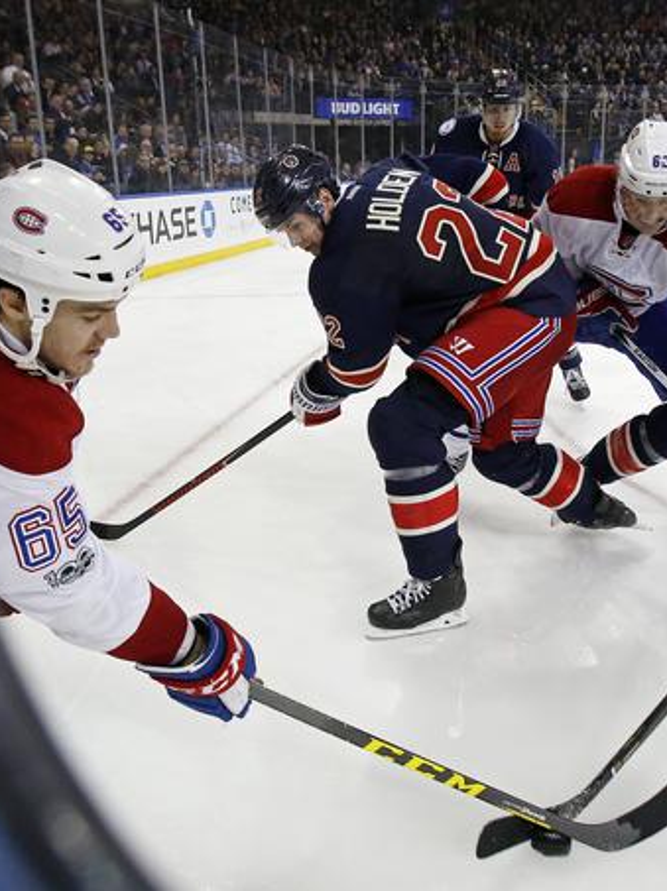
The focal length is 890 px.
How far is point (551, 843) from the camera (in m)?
1.33
